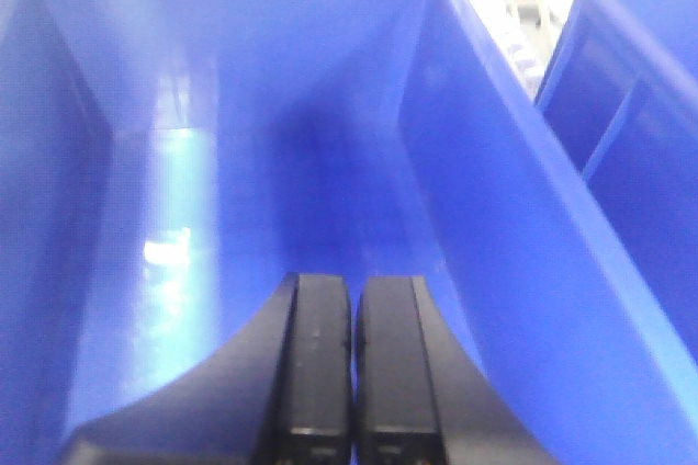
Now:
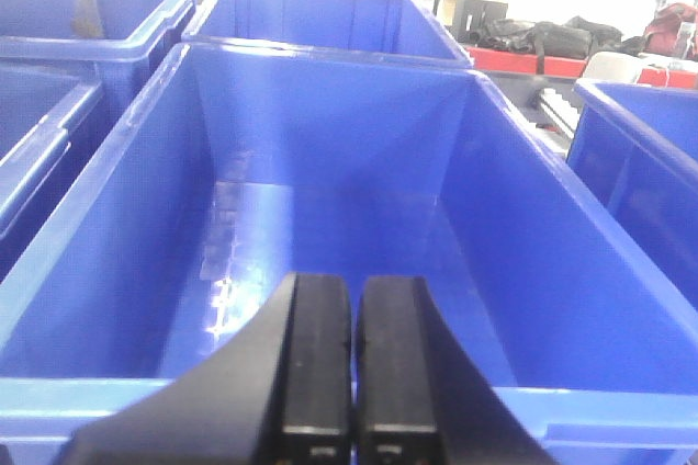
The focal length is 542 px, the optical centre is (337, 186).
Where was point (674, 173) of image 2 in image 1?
[693, 128]
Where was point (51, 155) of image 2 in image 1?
out of view
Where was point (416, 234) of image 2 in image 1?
[369, 183]
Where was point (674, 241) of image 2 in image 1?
[682, 209]
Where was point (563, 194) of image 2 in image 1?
[557, 201]
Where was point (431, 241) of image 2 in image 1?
[388, 192]
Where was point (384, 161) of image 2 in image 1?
[326, 89]
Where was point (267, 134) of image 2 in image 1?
[168, 70]
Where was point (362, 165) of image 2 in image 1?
[298, 95]
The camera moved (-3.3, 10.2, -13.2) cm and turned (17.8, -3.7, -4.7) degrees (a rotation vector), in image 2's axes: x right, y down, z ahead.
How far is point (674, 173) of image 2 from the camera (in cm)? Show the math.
Same point in image 1: (693, 128)
Lens distortion: small
Without the rotation = (693, 128) rotated by (-17.8, 3.7, 4.7) degrees = (752, 333)
Parallax in y = 333 - 173 = 160 px
Pixels from centre = 333 - 186 = 147 px
Depth = (focal length × move down - pixels from centre × move ahead) / parallax = (542 × 10.2 - 147 × (-13.2)) / 160 = (5528.4 - (-1940.4)) / 160 = 7468.8 / 160 = 46.7 cm
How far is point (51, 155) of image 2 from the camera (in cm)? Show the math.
Same point in image 1: out of view, so can't triangulate
Estimated depth ≈ 37.5 cm
